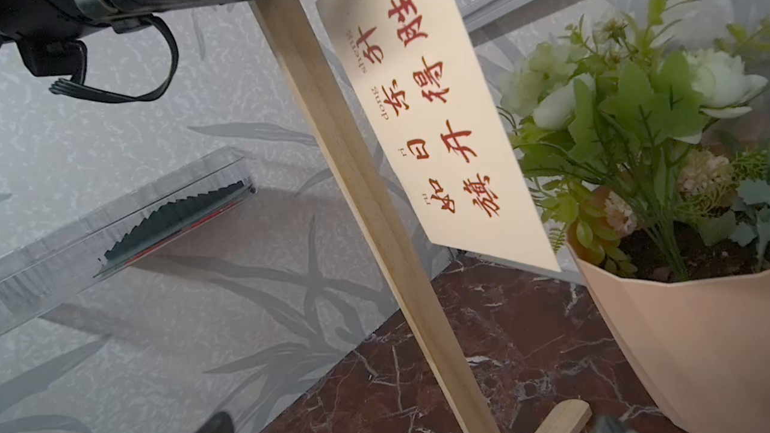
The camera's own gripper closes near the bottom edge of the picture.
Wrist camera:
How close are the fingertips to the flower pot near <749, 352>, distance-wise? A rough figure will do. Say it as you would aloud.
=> Twenty-nine centimetres.
